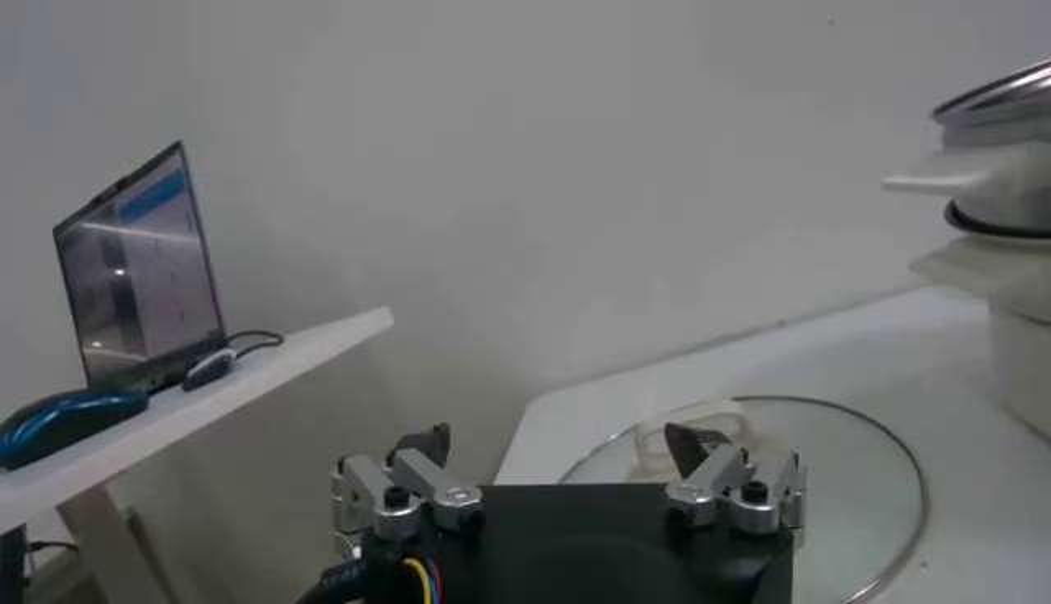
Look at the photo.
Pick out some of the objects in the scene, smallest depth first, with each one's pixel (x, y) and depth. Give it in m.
- glass pot lid: [867, 504], 0.350 m
- blue computer mouse: [46, 425], 0.379 m
- glass pot lid: [1023, 94], 0.385 m
- black computer mouse: [212, 368], 0.457 m
- laptop: [140, 286], 0.689 m

